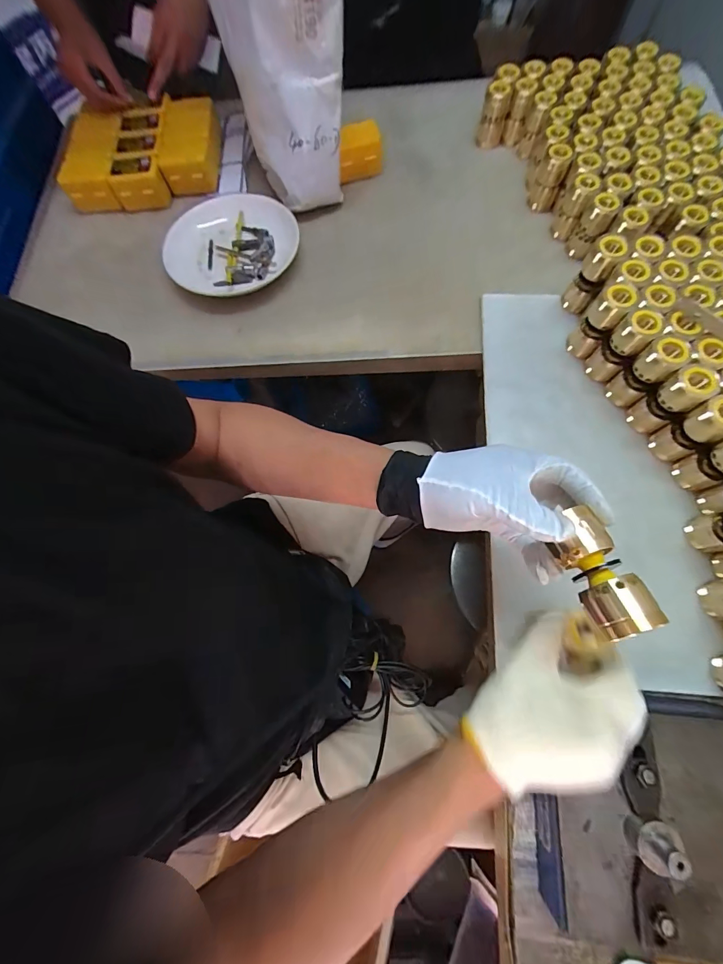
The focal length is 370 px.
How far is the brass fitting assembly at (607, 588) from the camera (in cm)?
26.0
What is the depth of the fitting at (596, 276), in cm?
48.2
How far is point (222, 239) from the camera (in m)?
0.551
